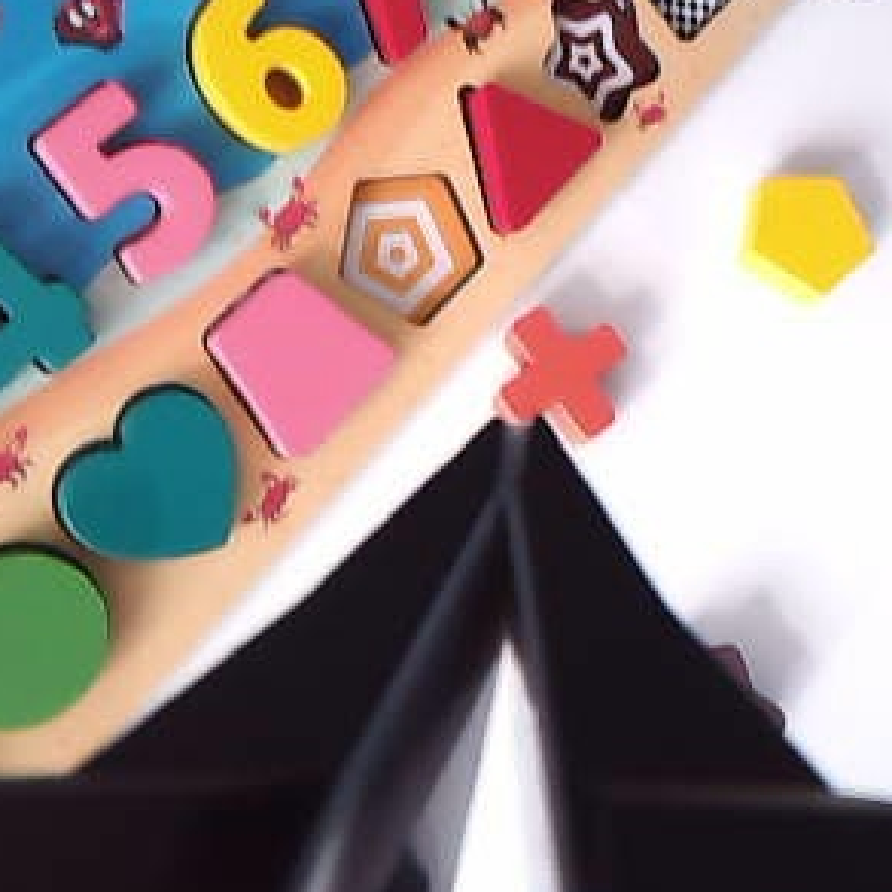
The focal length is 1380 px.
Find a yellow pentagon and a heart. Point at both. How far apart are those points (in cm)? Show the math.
Yellow pentagon: at (811, 242), depth ≈ 35.8 cm
Heart: at (153, 491), depth ≈ 28.4 cm
Offset across the image ≈ 15.6 cm
Depth offset = 35.8 − 28.4 = 7.4 cm
Distance = √(offset across the image² + depth offset²) = √(15.6² + 7.4²) = 17.3 cm
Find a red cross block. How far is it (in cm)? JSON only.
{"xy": [558, 385], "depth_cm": 32.6}
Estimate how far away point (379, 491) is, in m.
0.32
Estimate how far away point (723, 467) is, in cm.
34.3
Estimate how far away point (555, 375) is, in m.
0.33
